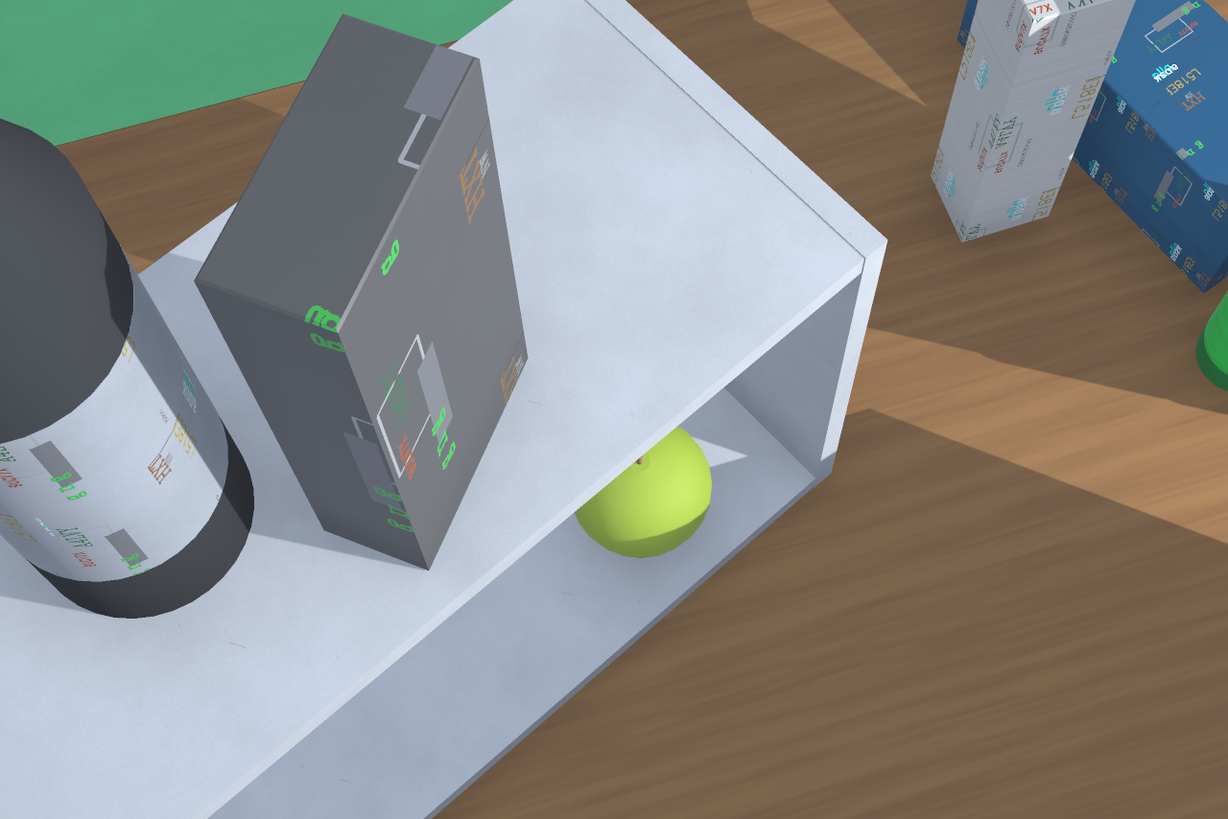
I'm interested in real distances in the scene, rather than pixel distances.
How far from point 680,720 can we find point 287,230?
424mm

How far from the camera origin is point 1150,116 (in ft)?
2.745

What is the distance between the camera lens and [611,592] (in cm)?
81.2

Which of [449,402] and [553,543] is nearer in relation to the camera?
[449,402]

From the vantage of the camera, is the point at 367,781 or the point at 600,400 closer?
the point at 600,400

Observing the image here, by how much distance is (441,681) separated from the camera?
31.39 inches

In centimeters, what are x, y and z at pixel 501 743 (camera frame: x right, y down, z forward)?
(-5.0, 14.9, 78.5)

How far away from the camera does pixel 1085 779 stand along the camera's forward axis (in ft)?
2.572

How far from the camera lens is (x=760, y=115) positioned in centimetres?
92.6

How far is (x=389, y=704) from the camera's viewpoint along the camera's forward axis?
0.794 m

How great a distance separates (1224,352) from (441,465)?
1.451 ft

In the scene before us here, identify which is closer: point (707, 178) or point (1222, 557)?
point (707, 178)

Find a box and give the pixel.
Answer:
[376, 288]

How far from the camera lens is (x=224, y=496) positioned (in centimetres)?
56.2

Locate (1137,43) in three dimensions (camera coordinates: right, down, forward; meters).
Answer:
(0.253, -0.177, 0.853)

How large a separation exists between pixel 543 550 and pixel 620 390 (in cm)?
22.2

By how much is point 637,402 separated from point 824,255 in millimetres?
88

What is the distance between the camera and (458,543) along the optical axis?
23.34 inches
